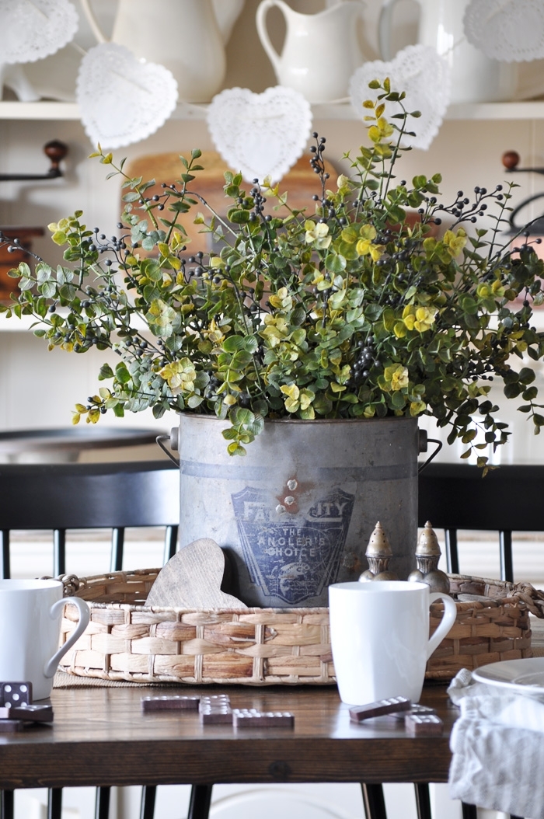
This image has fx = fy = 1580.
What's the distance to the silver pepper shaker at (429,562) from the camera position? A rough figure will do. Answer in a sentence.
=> The silver pepper shaker at (429,562) sits about 148 centimeters away.
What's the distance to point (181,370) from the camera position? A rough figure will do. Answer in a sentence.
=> Point (181,370) sits about 145 centimeters away.
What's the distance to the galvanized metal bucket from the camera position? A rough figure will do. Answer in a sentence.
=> The galvanized metal bucket sits about 144 centimeters away.
